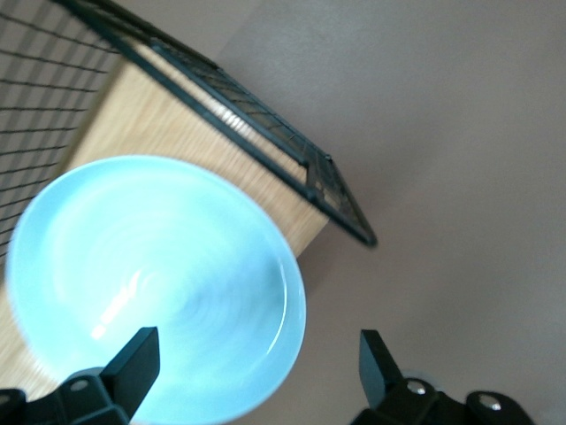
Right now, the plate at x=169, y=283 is 82mm from the gripper tips.
